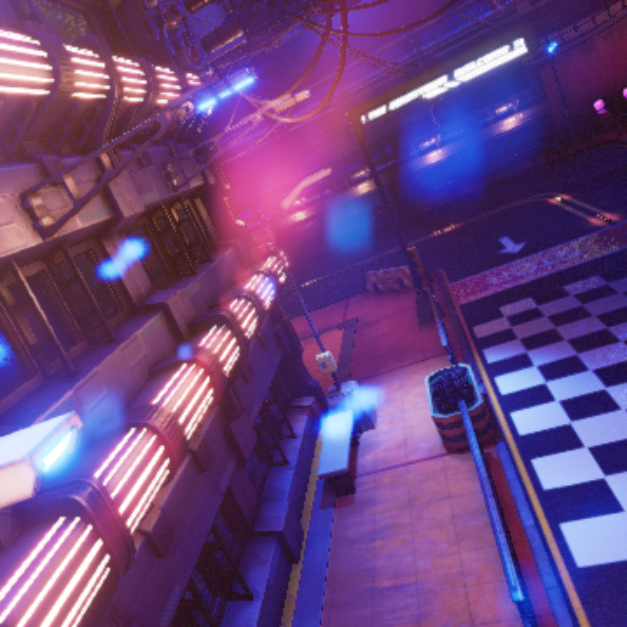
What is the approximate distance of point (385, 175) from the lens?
41098mm

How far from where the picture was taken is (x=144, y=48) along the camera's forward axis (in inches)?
507

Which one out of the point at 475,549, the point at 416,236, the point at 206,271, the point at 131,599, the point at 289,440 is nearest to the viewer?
the point at 131,599

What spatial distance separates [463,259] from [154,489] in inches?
846

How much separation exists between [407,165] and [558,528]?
112 ft

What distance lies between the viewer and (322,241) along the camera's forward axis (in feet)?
144

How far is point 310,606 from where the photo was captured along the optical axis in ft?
30.2

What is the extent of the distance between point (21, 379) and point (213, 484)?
11.6 ft

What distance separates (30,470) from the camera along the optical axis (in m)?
1.63

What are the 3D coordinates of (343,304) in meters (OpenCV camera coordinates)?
(1.13, -0.36, 25.56)

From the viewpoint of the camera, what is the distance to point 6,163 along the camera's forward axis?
655 centimetres

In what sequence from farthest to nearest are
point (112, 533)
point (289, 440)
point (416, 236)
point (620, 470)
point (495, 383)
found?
point (416, 236)
point (495, 383)
point (289, 440)
point (620, 470)
point (112, 533)

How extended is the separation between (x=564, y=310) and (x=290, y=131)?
28.5 metres

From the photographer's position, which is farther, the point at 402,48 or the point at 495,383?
the point at 402,48

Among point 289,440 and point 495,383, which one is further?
point 495,383

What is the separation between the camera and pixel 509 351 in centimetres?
1565

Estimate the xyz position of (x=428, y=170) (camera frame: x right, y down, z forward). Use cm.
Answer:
(772, -1004, 4160)

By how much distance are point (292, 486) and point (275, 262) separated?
5.25 m

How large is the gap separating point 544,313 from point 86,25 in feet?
46.0

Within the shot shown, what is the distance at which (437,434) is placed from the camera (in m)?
12.8

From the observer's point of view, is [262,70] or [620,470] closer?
[620,470]

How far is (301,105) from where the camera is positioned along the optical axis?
39711mm

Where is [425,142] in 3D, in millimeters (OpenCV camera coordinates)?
(7282, -11696, 40514)
